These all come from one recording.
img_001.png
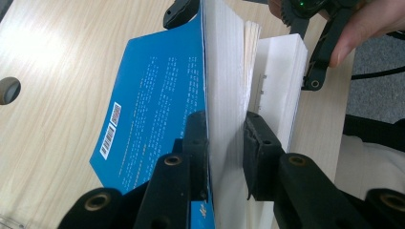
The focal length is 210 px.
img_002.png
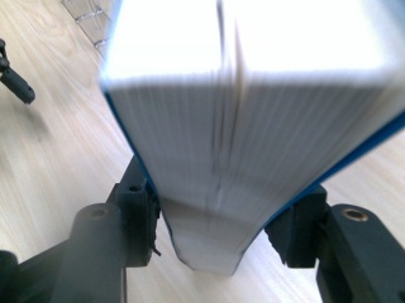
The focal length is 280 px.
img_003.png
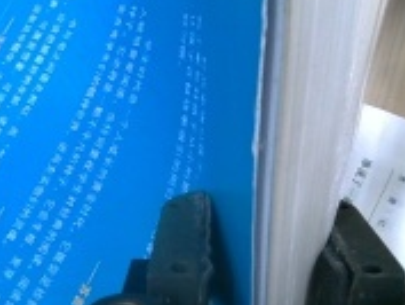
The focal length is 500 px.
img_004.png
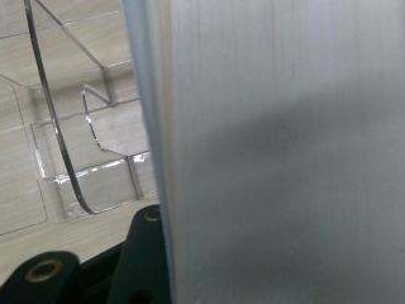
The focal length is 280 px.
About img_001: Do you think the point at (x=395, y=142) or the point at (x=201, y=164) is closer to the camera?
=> point at (x=201, y=164)
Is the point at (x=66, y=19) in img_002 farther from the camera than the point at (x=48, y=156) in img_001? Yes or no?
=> Yes
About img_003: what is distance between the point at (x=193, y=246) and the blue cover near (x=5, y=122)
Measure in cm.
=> 14.7
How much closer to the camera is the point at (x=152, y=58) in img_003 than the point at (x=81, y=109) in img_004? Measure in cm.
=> 8.5
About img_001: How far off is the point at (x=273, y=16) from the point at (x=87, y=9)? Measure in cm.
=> 32.1
